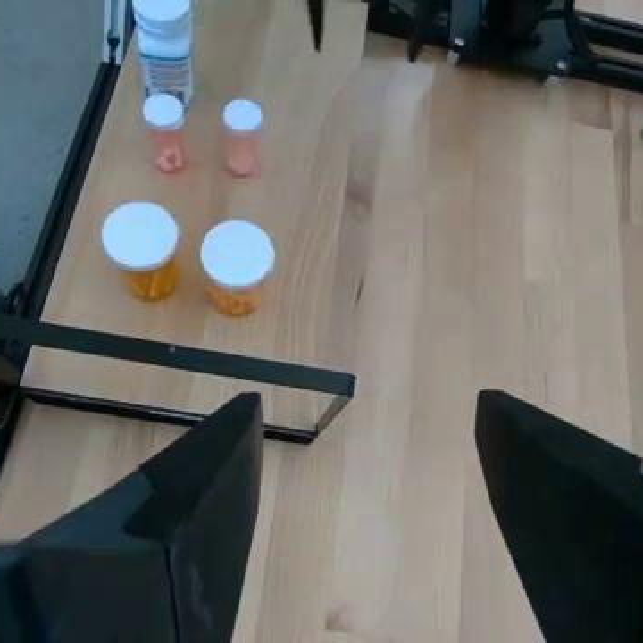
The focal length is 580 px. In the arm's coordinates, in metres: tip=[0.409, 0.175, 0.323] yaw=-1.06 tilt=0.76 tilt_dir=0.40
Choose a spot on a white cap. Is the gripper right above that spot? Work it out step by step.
White cap: at (141, 229)
Where the gripper would land: (283, 515)
Error right in the image ~ -0.098 m
Error up in the image ~ 0.158 m
Image right, in the arm's axes = (cos(yaw), sin(yaw)) = (cos(-1.06), sin(-1.06)) = (0.489, -0.872)
Image up, in the arm's axes = (-sin(yaw), cos(yaw)) = (0.872, 0.489)
Move = error right * image right + error up * image up = -0.098 * (0.489, -0.872) + 0.158 * (0.872, 0.489) = (0.090, 0.163) m
Target = tip + move = (0.409, 0.175) + (0.090, 0.163) = (0.499, 0.338) m
Length of the move = sqrt(0.090**2 + 0.163**2) = 0.186 m
Lined up (within 0.02 m)? 0.186 >= 0.02, so no
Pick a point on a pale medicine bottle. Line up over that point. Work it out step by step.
Pale medicine bottle: at (165, 29)
Where the gripper would land: (283, 515)
Error right in the image ~ -0.099 m
Error up in the image ~ 0.308 m
Image right, in the arm's axes = (cos(yaw), sin(yaw)) = (cos(-1.06), sin(-1.06)) = (0.489, -0.872)
Image up, in the arm's axes = (-sin(yaw), cos(yaw)) = (0.872, 0.489)
Move = error right * image right + error up * image up = -0.099 * (0.489, -0.872) + 0.308 * (0.872, 0.489) = (0.220, 0.237) m
Target = tip + move = (0.409, 0.175) + (0.220, 0.237) = (0.629, 0.412) m
Length of the move = sqrt(0.220**2 + 0.237**2) = 0.323 m
Lined up already (within 0.02 m)? 0.323 >= 0.02, so no
